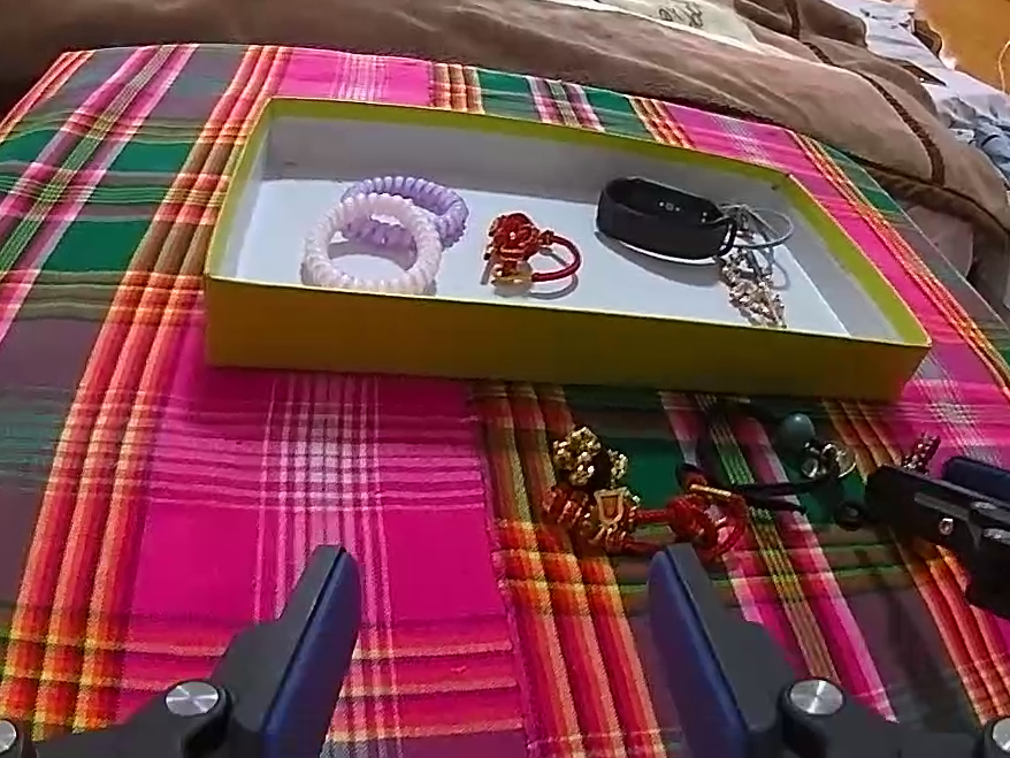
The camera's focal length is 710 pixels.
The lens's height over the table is 15.9 cm.
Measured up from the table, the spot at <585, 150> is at 2.2 cm.
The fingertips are 4.8 cm off the table.
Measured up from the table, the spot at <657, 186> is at 1.8 cm.
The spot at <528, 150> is 1.7 cm above the table.
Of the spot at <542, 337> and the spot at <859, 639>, the spot at <542, 337> is higher.
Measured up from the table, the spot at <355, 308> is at 2.8 cm.
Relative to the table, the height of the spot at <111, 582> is 0.0 cm.
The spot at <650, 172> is 1.7 cm above the table.
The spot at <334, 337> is 1.6 cm above the table.
